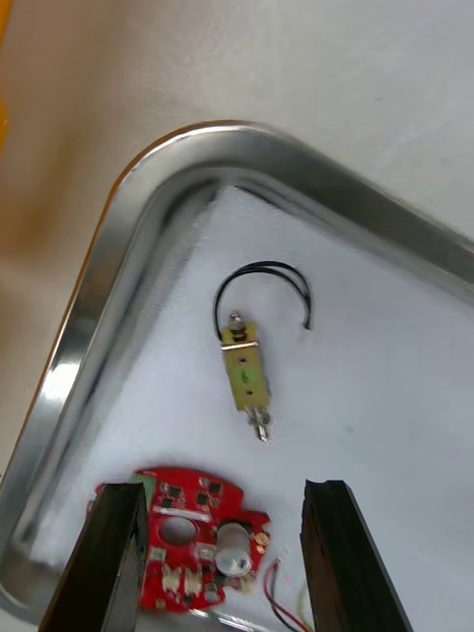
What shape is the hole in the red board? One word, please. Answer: Round
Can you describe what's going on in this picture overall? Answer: A shiny metal tray with a rounded corner sits on a pale surface, seen from above. Inside it are a red circuit board, some thin wires and a small yellowish metal part with black wires attached. Two dark gripper fingers reach in from the bottom of the view, and a bit of something orange-yellow shows at the left edge.
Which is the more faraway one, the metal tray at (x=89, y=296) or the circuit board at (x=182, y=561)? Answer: the circuit board
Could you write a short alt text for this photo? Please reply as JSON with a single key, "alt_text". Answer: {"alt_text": "View between two dark gripper fingers of a shiny metal tray holding electronic parts on a white surface."}
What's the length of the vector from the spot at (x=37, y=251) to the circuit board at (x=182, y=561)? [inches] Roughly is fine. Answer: About 7 in apart.
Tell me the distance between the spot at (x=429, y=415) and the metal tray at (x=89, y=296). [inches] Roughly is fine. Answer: It's about 6 in.
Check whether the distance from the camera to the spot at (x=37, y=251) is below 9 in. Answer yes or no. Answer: yes
